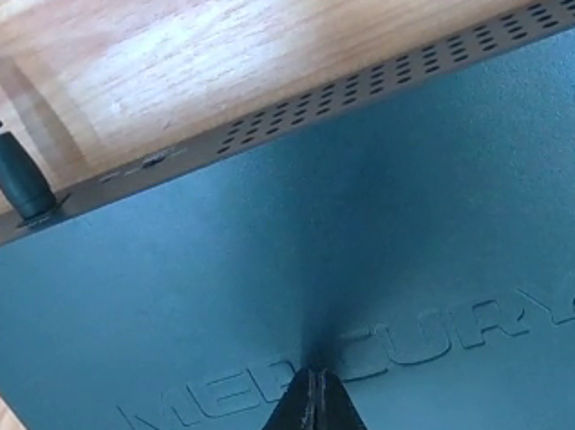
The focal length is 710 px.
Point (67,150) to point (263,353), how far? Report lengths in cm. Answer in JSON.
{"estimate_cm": 6.1}

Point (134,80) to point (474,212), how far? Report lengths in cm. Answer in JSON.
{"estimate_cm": 7.4}

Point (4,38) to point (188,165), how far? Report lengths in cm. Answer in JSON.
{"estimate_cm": 4.9}

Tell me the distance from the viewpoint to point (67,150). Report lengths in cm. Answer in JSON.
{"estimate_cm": 15.8}

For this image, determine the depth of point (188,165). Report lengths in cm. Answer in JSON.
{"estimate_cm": 13.4}

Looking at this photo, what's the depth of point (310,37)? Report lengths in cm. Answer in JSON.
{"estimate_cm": 14.2}

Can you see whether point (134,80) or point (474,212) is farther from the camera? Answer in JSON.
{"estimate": "point (134,80)"}

